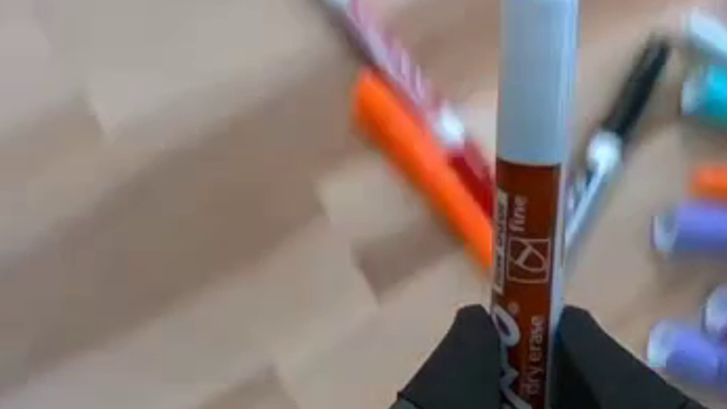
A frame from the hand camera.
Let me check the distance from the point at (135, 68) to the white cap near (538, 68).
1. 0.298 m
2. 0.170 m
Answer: 2
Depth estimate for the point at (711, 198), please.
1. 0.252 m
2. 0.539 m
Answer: 1
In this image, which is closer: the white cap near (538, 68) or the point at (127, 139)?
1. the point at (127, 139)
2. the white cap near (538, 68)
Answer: 2
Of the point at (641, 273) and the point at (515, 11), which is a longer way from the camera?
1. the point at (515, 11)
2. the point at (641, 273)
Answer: 2
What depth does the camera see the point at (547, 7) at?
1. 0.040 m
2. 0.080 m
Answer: 2
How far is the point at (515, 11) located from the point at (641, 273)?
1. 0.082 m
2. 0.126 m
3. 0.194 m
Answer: 3
